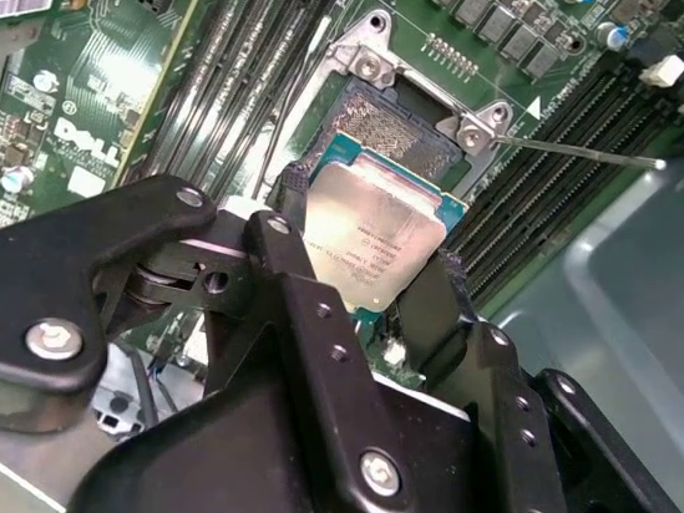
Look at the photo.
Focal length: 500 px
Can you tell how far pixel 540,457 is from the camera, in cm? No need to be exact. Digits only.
8
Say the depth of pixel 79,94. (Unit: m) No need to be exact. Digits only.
0.18
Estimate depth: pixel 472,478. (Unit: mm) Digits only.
78
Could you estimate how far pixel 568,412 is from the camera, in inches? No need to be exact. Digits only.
4
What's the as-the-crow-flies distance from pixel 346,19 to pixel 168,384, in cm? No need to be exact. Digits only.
20
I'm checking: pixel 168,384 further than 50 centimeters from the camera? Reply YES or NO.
NO
